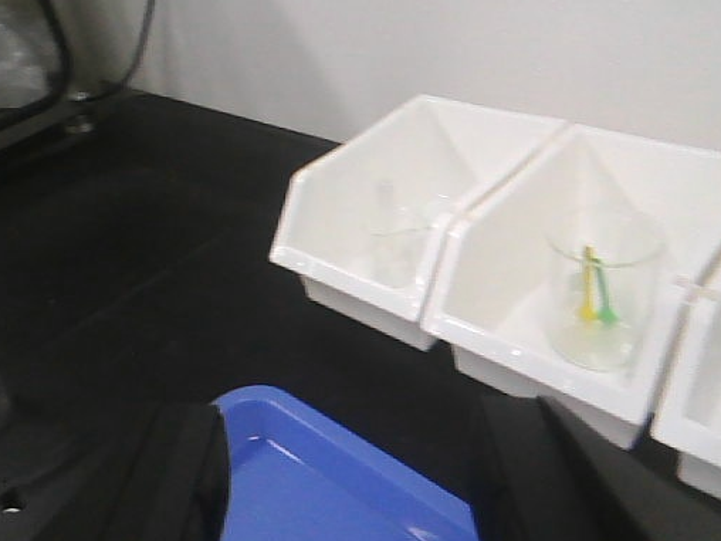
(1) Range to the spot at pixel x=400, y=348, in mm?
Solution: 559 mm
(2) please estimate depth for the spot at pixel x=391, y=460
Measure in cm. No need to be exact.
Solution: 44 cm
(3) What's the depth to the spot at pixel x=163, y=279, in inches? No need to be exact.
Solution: 27 in
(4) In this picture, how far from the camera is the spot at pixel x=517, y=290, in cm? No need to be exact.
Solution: 57 cm
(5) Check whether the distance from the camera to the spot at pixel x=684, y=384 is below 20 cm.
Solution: no
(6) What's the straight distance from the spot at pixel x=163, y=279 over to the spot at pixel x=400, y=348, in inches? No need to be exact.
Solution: 10 in
